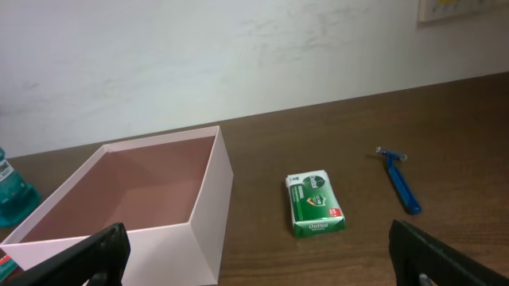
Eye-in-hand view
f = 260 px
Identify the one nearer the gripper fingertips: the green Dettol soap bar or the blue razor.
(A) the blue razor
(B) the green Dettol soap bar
B
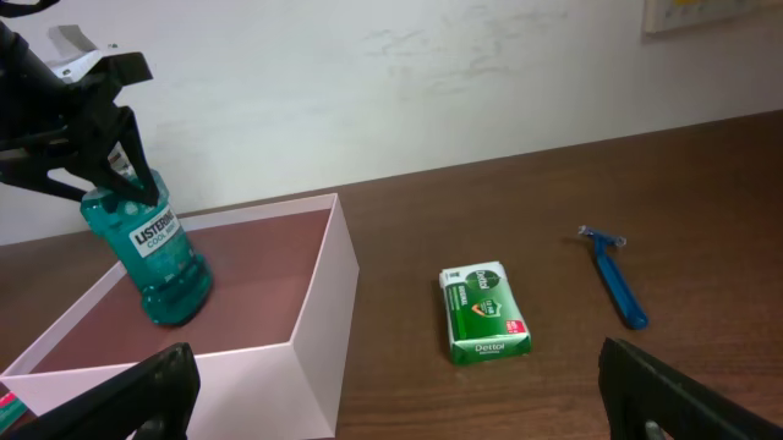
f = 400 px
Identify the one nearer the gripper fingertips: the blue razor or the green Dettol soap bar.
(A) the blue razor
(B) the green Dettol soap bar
B
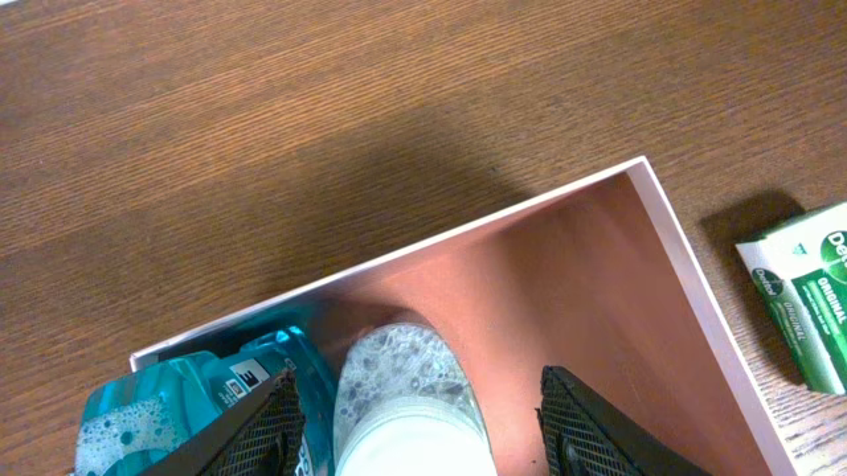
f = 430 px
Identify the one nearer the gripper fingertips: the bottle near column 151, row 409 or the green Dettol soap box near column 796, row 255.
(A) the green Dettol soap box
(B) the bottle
B
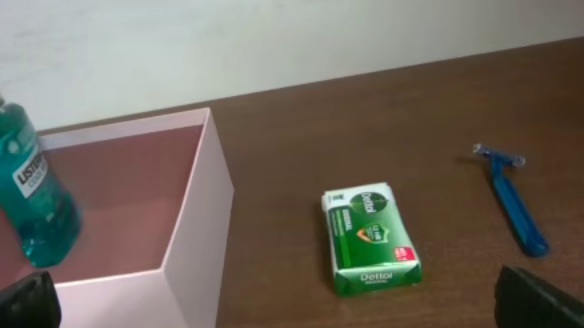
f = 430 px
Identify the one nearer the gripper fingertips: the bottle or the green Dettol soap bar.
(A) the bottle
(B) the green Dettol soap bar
B
